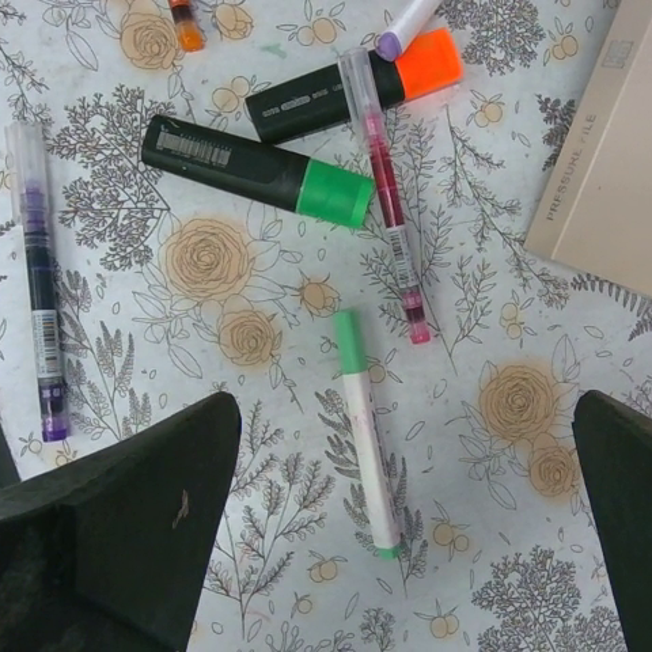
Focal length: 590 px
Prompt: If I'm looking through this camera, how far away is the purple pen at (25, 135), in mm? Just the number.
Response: 254

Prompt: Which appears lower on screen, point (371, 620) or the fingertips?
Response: Point (371, 620)

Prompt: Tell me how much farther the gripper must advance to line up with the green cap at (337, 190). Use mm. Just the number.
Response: 144

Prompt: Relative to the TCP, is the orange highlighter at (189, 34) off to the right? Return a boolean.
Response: False

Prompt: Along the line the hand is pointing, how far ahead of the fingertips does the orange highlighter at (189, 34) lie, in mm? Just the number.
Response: 199

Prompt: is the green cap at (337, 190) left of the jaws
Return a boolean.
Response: True

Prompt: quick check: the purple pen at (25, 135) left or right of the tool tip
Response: left

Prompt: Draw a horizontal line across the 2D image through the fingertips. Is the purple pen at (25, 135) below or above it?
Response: Above

